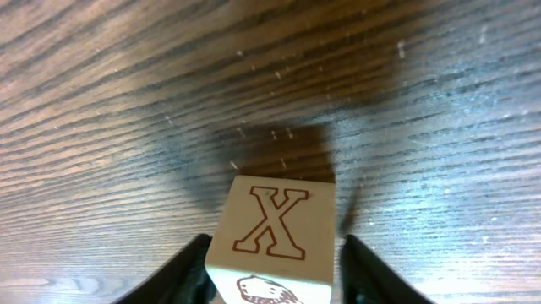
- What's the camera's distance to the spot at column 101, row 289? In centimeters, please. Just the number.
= 22
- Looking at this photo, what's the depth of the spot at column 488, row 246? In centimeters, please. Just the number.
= 9
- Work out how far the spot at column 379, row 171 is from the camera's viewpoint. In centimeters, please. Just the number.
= 7
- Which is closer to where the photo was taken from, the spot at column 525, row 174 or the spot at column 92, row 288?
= spot at column 525, row 174
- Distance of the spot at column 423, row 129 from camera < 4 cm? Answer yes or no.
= No
